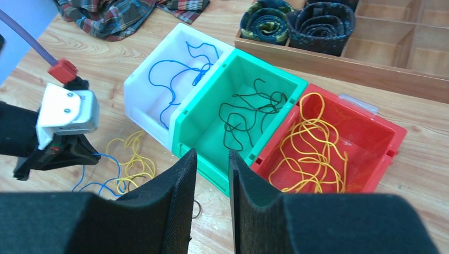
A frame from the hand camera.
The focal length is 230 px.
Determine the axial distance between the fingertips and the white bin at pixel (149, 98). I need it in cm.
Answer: 22.0 centimeters
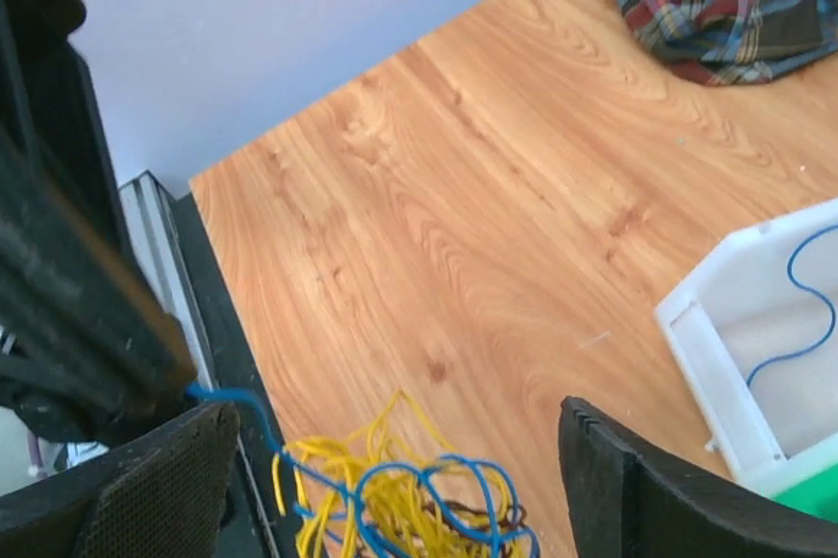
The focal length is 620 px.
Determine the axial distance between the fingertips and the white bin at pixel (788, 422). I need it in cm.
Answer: 9.8 centimeters
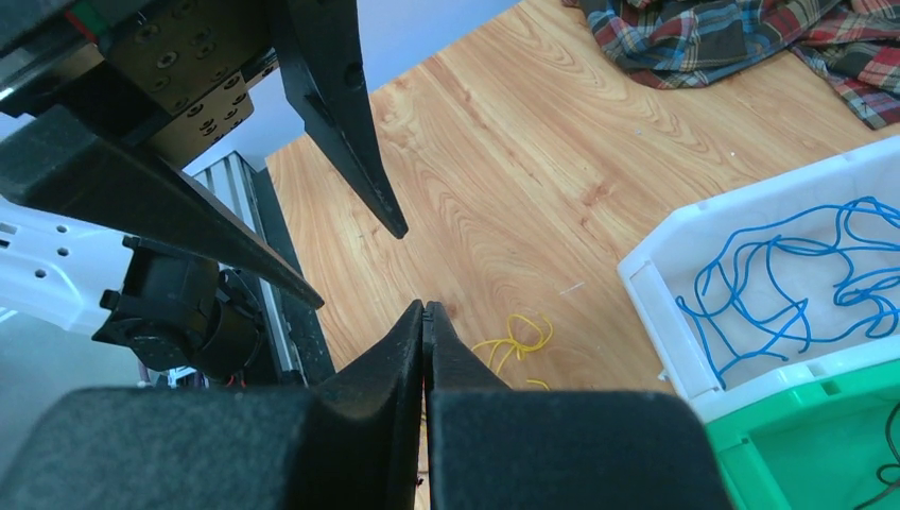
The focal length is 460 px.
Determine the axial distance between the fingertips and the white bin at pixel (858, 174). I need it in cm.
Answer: 13.9 centimeters
